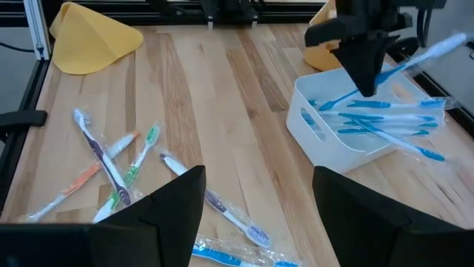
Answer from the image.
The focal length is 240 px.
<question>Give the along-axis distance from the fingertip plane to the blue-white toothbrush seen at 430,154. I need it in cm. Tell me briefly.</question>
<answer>17 cm or so.</answer>
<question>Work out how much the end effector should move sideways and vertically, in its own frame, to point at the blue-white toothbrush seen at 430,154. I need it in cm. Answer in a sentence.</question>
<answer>Move the gripper 23 cm to the right and 7 cm down.</answer>
